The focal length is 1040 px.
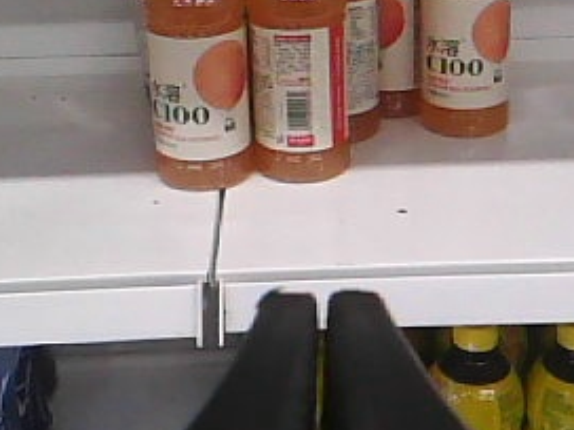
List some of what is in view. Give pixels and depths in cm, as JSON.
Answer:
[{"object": "orange bottles", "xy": [262, 26], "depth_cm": 63.6}]

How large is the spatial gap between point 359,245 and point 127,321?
137mm

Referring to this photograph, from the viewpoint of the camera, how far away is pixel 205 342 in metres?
0.584

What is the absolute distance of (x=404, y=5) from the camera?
729 millimetres

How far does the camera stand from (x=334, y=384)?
9.9 cm

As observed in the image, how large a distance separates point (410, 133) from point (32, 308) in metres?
0.299

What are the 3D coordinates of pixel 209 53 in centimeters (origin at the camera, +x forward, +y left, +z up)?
(63.0, 4.8, 9.8)

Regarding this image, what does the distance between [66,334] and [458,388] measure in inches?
10.43

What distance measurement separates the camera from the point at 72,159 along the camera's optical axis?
2.377 feet

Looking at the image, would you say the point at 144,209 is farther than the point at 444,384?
No

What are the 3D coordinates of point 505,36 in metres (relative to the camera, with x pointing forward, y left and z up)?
(0.715, -0.152, 0.124)

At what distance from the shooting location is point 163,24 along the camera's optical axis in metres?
0.629

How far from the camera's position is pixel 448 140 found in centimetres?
73.0

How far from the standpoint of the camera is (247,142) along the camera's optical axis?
0.678 metres

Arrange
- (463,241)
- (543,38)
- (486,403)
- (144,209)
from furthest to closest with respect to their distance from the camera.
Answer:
(543,38) → (486,403) → (144,209) → (463,241)

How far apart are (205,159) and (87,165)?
0.099m

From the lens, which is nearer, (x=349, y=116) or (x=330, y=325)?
(x=330, y=325)

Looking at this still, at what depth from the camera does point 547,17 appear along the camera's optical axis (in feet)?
2.841
